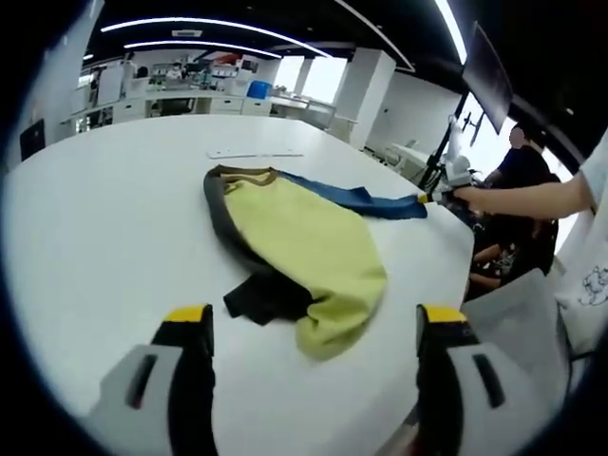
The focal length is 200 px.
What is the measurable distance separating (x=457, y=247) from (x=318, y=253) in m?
0.447

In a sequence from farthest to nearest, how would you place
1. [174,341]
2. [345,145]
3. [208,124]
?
[345,145] > [208,124] > [174,341]

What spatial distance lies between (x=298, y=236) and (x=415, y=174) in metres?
2.456

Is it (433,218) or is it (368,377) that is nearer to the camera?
(368,377)

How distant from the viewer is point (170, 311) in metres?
0.145

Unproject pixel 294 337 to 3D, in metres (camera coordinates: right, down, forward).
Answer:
(-0.018, 0.112, 0.173)

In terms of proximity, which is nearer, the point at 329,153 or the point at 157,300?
the point at 157,300

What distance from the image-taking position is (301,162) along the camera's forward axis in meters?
0.551

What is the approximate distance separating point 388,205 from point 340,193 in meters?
0.130

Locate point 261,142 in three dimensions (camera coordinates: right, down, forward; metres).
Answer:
(-0.170, -0.267, 0.610)

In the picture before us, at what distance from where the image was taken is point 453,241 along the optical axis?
46.4cm

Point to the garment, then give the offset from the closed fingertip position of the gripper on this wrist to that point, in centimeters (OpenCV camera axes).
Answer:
(304, 237), offset (-0.8, -3.1, 13.2)

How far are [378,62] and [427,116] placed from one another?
180.8 centimetres

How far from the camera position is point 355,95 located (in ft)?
12.504

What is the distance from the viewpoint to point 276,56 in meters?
5.451

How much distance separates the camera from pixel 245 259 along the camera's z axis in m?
0.218

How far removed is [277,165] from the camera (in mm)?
487

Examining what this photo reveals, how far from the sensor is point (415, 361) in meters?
0.173

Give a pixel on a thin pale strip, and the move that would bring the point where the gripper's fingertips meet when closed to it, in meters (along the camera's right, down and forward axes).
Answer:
(256, 153), offset (-0.155, -0.242, 0.391)
